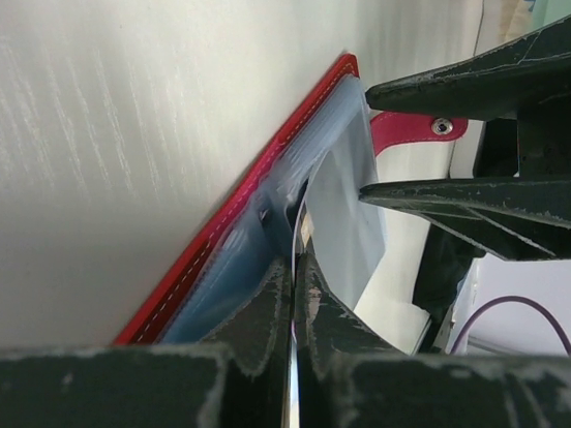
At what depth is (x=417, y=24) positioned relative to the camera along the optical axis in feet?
0.791

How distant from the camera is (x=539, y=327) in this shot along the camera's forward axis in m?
0.691

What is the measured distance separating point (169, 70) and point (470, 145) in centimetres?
32.5

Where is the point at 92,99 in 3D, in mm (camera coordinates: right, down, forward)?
(-39, -23, 90)

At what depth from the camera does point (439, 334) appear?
1.502ft

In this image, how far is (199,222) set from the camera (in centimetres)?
12.5

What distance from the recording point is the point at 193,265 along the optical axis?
0.122 meters

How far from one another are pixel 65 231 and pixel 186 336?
43 millimetres

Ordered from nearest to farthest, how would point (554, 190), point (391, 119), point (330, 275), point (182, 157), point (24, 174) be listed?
point (24, 174) → point (182, 157) → point (554, 190) → point (330, 275) → point (391, 119)

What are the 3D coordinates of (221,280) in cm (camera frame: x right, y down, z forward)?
(-1.8, 1.9, 12.6)

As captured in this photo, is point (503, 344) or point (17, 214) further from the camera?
point (503, 344)

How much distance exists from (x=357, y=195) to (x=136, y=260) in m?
0.099

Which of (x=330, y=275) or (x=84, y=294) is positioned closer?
(x=84, y=294)

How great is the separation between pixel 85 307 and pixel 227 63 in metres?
0.071

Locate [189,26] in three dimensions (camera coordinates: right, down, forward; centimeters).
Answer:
(-2.3, -4.5, 10.7)

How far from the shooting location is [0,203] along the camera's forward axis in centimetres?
7.9

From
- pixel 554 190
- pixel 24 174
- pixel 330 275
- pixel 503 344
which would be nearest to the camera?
pixel 24 174

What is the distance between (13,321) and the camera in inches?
3.39

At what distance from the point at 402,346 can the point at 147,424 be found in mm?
374

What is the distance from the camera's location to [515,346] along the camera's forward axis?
721 mm

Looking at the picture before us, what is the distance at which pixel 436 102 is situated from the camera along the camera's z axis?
0.588ft

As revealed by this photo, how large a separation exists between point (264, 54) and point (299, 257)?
62 millimetres

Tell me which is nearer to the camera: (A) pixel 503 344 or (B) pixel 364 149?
(B) pixel 364 149
